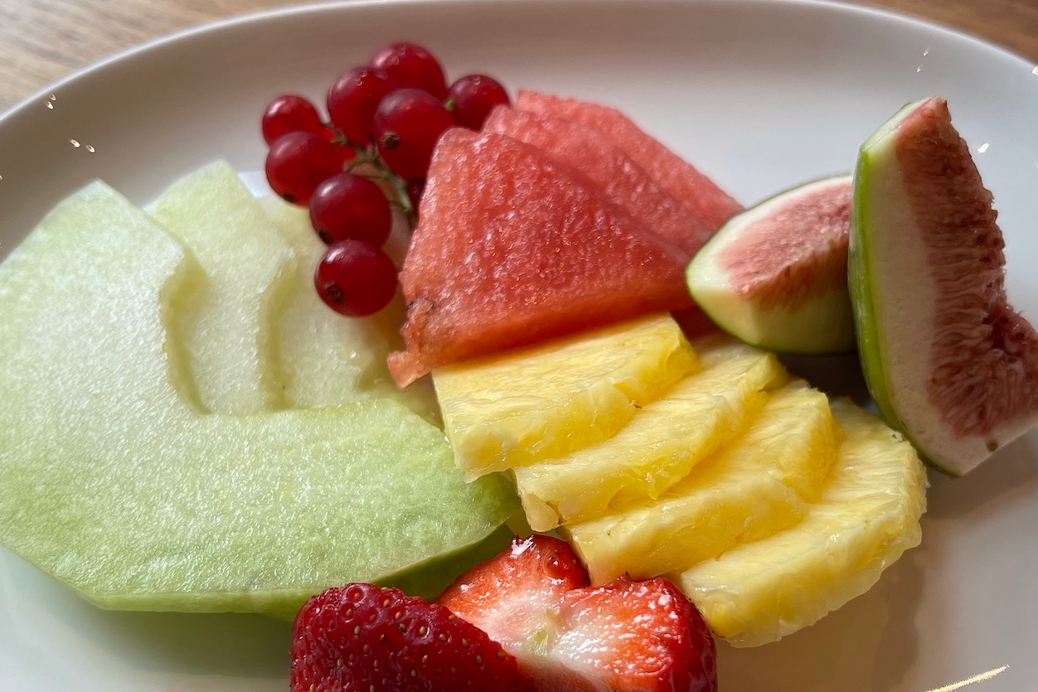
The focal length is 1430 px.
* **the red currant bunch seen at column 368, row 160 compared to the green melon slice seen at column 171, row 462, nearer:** The green melon slice
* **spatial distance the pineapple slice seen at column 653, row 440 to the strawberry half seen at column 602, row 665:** 4.0 cm
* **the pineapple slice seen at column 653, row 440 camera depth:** 22.9 cm
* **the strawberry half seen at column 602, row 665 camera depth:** 20.8 cm
